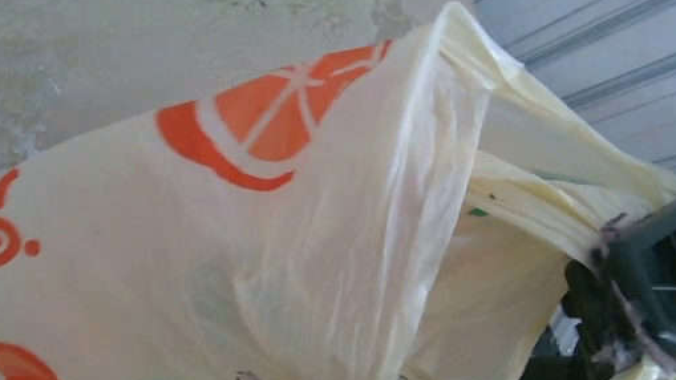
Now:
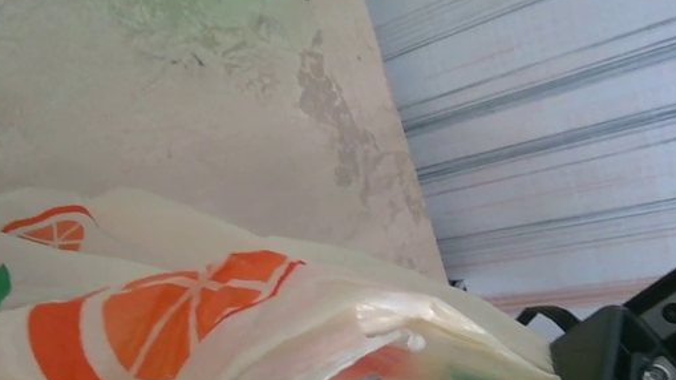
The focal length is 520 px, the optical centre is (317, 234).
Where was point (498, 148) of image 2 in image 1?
[616, 76]
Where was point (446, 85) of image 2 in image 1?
[548, 15]
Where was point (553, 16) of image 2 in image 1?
out of view
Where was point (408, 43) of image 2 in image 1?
out of view
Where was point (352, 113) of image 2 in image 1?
hidden
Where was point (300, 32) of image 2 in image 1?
out of view
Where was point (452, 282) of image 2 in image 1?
hidden
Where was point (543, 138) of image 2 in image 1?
[672, 56]
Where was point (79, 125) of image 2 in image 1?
[140, 63]
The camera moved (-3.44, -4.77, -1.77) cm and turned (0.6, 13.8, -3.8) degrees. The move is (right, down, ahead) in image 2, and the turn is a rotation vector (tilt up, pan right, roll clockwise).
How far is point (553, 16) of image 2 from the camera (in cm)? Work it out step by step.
Match in image 1: out of view, so can't triangulate
Depth by eye ≈ 63.9 cm
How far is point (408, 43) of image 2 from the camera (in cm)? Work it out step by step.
Match in image 1: out of view, so can't triangulate
Depth by eye ≈ 73.2 cm
